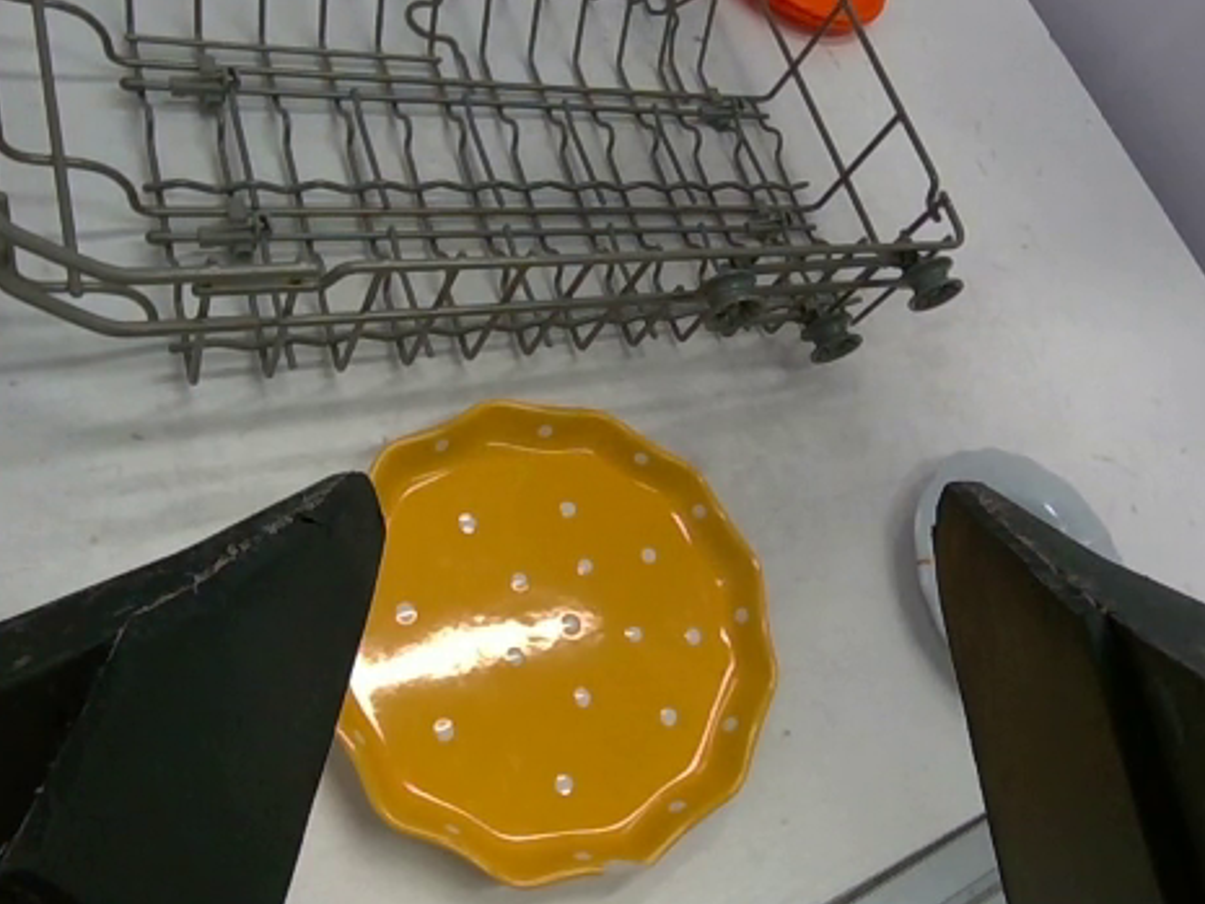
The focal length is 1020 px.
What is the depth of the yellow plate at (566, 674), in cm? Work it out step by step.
Actual size: about 19.2 cm
Edge pixels: (534, 881), (594, 413)
Size in the image = sqrt((594 - 534)^2 + (881 - 413)^2) = 472 px
Depth = focal length * actual size / size in the image = 1020 * 19.2 / 472 = 41.5 cm
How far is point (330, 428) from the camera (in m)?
0.426
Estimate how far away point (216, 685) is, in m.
0.100
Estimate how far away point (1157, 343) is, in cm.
72.9
